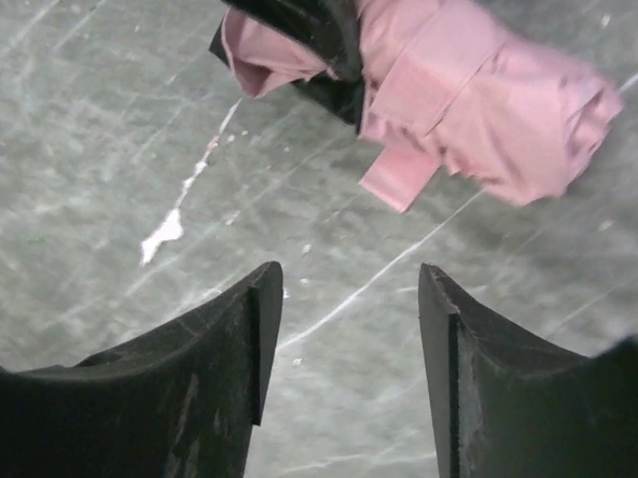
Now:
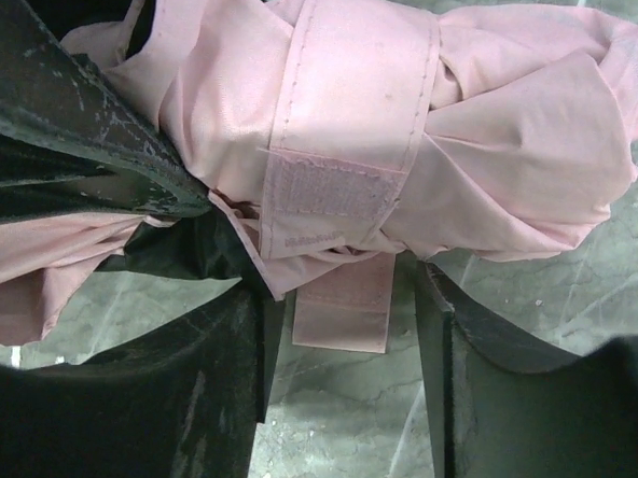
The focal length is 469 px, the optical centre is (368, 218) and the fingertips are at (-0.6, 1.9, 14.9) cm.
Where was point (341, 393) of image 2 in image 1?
[369, 224]
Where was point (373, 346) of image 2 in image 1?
[398, 206]
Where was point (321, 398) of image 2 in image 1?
[358, 222]
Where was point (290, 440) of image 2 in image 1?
[328, 233]
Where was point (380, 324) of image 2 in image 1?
[409, 199]
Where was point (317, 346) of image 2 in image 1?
[371, 191]
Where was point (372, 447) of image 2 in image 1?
[368, 262]
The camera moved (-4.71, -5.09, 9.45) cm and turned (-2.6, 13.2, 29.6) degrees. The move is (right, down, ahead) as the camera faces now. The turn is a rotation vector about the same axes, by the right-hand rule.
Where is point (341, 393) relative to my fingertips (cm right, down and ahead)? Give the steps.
In image 1: (369, 224)
Lens distortion: small
With the camera's turn undone = (369, 224) rotated by (2.6, -13.2, -29.6) degrees = (261, 230)
Shift in y = 230 − 393 = -163 px
Pixels from centre = 230 − 218 = 12 px
Depth = (focal length × move down − pixels from centre × move ahead) / shift = (469 × (-5.09) − 12 × 9.45) / (-163) = (-2387.21 − 113.4) / (-163) = -2500.61 / (-163) = 15.3 cm
Right of the camera = (x − centre x) × depth / focal length = (341 − 368) × 15.3 / 469 = -0.9 cm
Down from the camera = (y − centre y) × depth / focal length = (393 − 218) × 15.3 / 469 = 5.7 cm
From the fingertips = (right, down, depth) − fingertips = (-0.9, 5.7, 15.3) − (-0.6, 1.9, 14.9) = (-0.3, 3.8, 0.4) cm
Would the fingertips close on that exact spot? no
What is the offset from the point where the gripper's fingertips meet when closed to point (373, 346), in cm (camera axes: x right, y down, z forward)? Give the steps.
In image 1: (398, 206)
Lens distortion: small
With the camera's turn undone = (398, 206) rotated by (2.6, -13.2, -29.6) degrees = (278, 199)
Shift in y = 199 − 346 = -147 px
Pixels from centre = 199 − 218 = -19 px
Depth = (focal length × move down − pixels from centre × move ahead) / shift = (469 × (-5.09) − (-19) × 9.45) / (-147) = (-2387.21 − (-179.55)) / (-147) = -2207.66 / (-147) = 15.0 cm
Right of the camera = (x − centre x) × depth / focal length = (373 − 368) × 15.0 / 469 = 0.2 cm
Down from the camera = (y − centre y) × depth / focal length = (346 − 218) × 15.0 / 469 = 4.1 cm
From the fingertips = (right, down, depth) − fingertips = (0.2, 4.1, 15.0) − (-0.6, 1.9, 14.9) = (0.8, 2.2, 0.1) cm
Would the fingertips close on that exact spot? maybe
